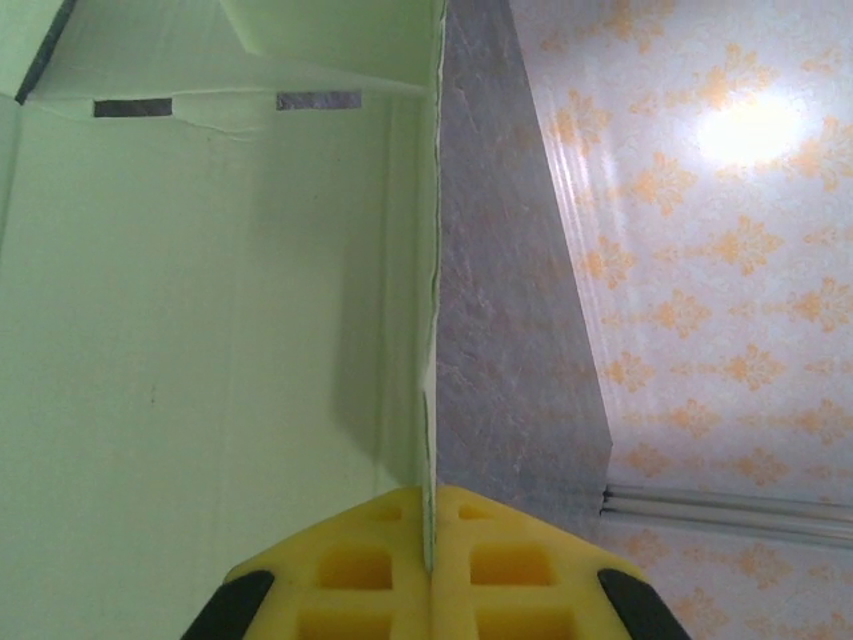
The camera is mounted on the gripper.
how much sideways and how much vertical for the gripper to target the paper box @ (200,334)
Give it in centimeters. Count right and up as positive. [-7, 0]
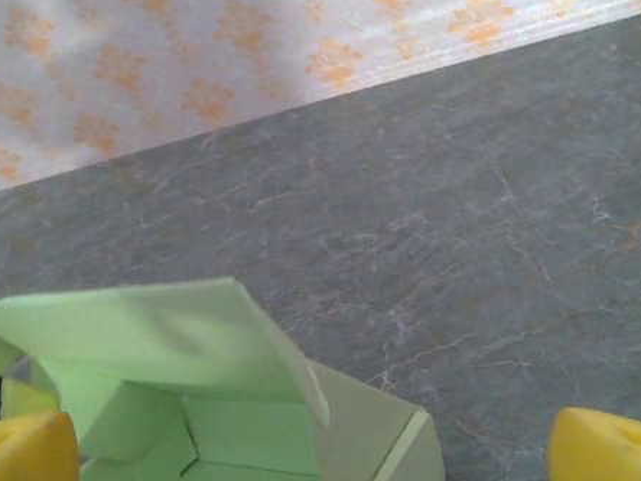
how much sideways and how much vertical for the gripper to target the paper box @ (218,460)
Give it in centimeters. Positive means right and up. [-5, -16]
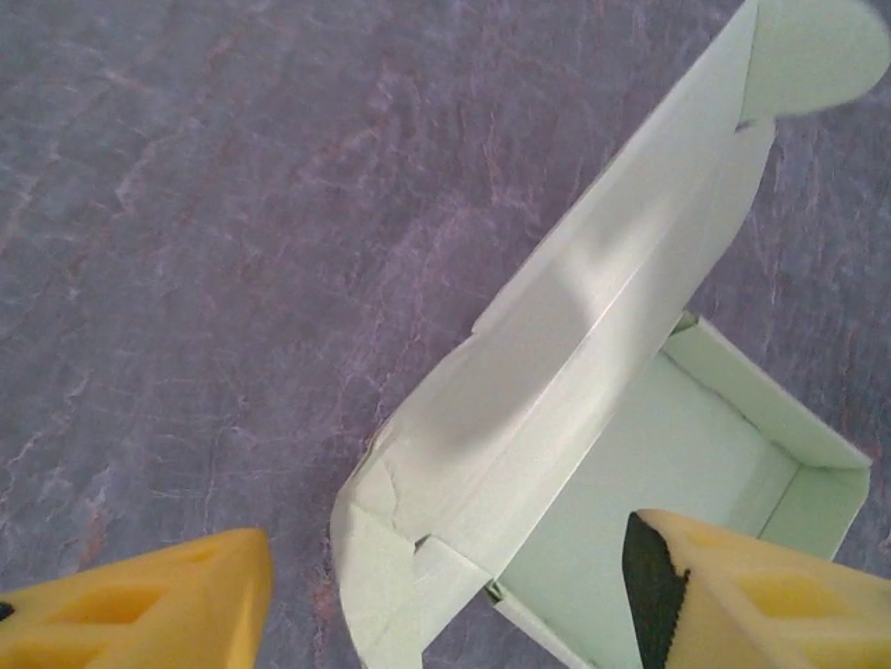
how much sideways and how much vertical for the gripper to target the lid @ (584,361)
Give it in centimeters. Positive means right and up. [4, 0]
